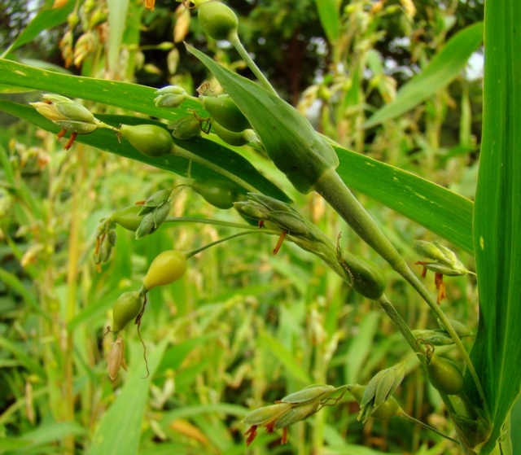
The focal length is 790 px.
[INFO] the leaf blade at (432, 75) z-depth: 29.4 centimeters
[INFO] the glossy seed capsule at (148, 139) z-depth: 13.0 centimeters
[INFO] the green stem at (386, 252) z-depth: 12.0 centimeters
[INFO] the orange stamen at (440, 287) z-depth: 13.9 centimeters
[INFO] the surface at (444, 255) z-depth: 13.2 centimeters
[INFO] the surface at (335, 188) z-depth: 11.7 centimeters
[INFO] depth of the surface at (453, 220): 14.2 centimeters
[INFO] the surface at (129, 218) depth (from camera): 13.5 centimeters
